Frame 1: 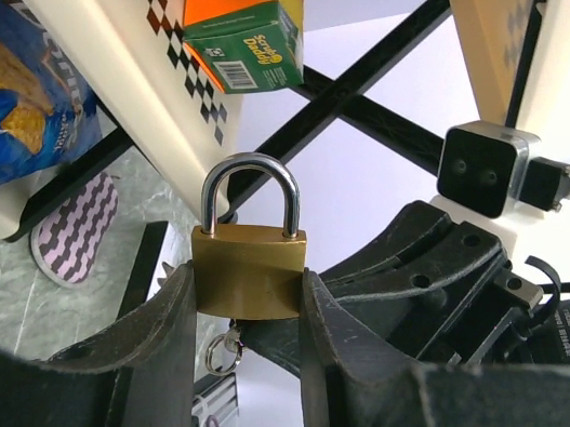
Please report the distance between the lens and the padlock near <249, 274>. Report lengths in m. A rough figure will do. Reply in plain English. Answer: 0.13 m from the camera.
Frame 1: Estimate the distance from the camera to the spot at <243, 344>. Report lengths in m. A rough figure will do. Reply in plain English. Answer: 0.15 m from the camera.
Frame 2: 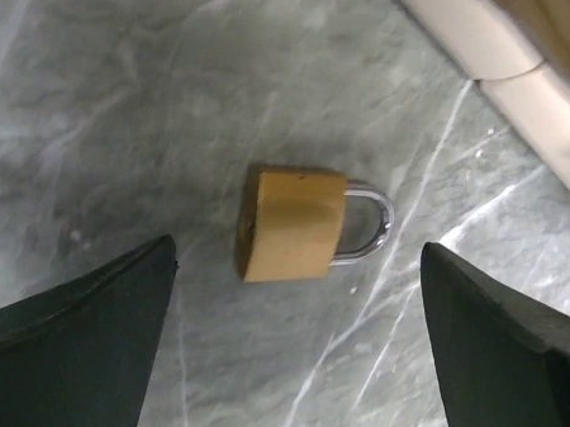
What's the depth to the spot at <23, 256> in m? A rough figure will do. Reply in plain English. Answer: It's about 0.14 m away.
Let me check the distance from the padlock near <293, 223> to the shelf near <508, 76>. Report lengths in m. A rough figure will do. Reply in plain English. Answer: I'd say 0.09 m.
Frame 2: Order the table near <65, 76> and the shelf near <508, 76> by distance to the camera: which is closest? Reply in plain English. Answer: That would be the table.
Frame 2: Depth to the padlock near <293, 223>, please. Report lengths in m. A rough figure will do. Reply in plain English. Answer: Roughly 0.15 m.
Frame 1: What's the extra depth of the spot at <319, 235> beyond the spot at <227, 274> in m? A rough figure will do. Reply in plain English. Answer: The gap is 0.72 m.
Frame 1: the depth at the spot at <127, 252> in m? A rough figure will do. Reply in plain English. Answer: Somewhere near 0.57 m.
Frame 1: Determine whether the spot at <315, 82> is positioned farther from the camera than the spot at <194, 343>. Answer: Yes.
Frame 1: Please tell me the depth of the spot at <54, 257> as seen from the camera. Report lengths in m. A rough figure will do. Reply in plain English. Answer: I'd estimate 0.42 m.
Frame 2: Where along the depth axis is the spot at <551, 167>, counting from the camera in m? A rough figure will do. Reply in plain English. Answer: About 0.21 m.
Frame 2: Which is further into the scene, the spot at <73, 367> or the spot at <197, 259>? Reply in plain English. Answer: The spot at <197, 259>, I'd say.
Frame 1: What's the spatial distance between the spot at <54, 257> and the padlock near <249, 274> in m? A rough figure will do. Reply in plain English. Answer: Close to 0.37 m.
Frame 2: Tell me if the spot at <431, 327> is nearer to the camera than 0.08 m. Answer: No.
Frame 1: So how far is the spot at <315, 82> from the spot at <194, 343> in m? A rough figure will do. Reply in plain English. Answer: About 0.32 m.
